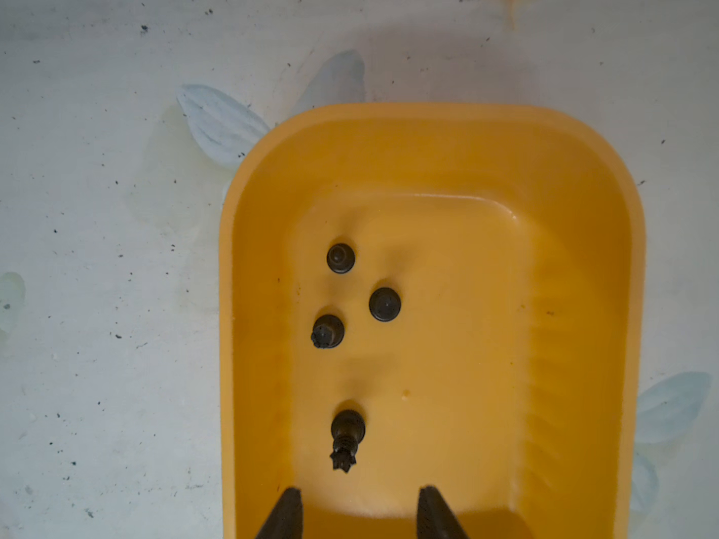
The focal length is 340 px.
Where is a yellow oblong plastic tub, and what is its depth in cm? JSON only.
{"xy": [482, 202], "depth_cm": 18.7}
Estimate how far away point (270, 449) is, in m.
0.176
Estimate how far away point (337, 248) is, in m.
0.182
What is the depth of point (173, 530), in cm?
20.9
